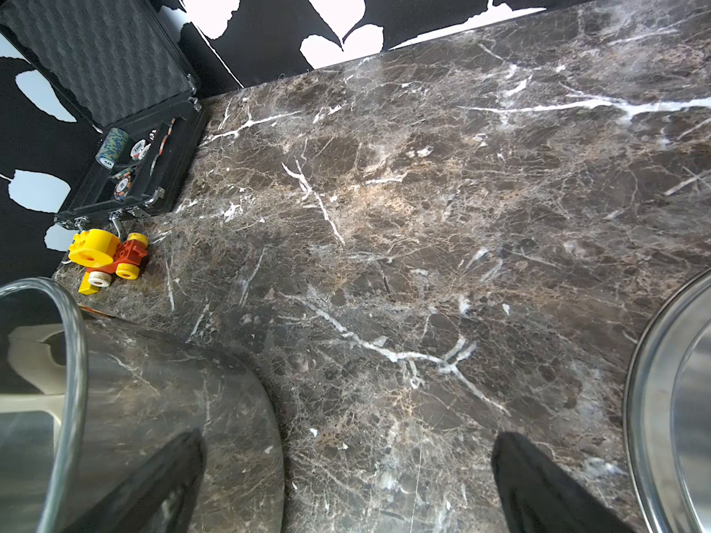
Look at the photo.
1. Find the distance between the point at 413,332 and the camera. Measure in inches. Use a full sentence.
The range from the camera to the point at 413,332 is 9.9 in.
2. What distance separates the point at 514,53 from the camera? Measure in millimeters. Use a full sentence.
Looking through the camera, the point at 514,53 is about 336 mm away.
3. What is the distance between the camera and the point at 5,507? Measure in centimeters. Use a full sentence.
The camera is separated from the point at 5,507 by 21.2 cm.
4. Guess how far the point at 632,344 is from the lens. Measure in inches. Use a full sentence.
From where the picture was taken, the point at 632,344 is about 7.8 in away.
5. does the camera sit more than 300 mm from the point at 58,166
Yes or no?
yes
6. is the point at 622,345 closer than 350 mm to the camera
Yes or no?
yes
